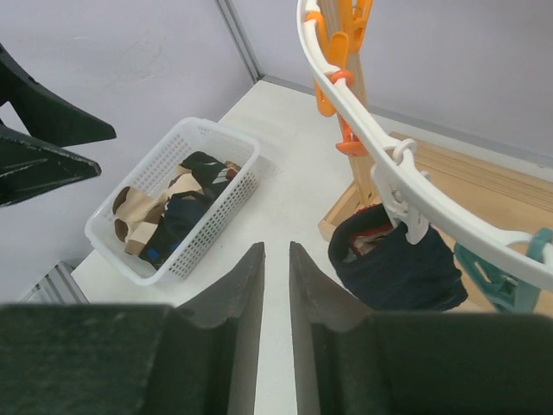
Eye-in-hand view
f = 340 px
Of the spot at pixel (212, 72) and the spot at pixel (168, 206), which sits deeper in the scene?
The spot at pixel (212, 72).

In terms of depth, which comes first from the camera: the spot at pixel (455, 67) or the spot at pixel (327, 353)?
The spot at pixel (327, 353).

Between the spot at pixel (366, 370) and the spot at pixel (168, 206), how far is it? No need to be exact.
60 cm.

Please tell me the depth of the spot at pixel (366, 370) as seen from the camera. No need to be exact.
4 cm.

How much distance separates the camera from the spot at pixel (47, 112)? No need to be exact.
32 cm.

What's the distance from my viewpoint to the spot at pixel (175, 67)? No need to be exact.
82 cm.

